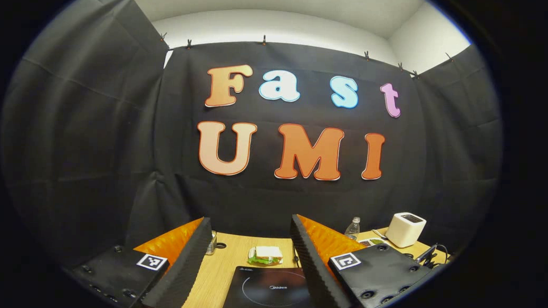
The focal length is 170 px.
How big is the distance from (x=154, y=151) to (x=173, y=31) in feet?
3.87

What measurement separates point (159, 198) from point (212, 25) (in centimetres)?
152.3

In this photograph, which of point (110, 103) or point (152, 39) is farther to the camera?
point (152, 39)

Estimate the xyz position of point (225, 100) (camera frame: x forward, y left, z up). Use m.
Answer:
(0.821, 0.251, 0.321)

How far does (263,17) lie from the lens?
3.216 ft

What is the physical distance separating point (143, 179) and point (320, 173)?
93.3 centimetres

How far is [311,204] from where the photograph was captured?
2.569 ft

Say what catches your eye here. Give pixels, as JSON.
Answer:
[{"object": "cooktop", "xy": [275, 295]}]

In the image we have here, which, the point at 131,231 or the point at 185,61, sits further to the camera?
the point at 185,61

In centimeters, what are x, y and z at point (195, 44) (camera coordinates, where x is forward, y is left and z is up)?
(89.0, 54.6, 92.4)

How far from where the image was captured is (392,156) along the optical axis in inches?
32.58

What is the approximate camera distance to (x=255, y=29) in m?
0.96

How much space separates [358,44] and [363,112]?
3.012 ft

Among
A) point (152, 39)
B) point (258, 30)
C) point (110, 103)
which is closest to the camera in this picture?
point (110, 103)

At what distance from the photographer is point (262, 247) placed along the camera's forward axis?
0.61 meters

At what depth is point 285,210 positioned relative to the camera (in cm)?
77.9

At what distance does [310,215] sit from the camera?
2.571ft

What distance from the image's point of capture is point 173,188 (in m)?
0.81
